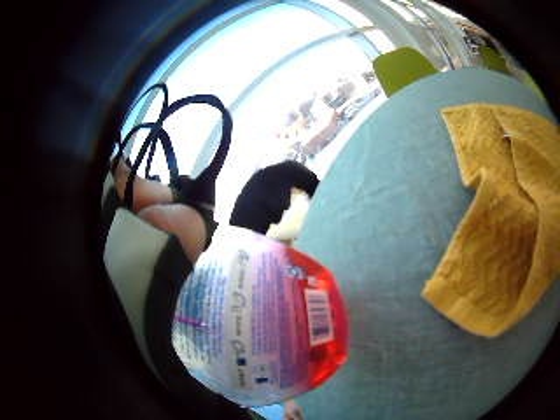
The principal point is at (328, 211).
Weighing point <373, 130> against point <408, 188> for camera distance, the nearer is point <408, 188>.
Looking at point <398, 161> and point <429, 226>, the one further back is point <398, 161>.
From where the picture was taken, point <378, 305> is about 13.2 cm away.
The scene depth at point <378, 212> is 18.5 cm.
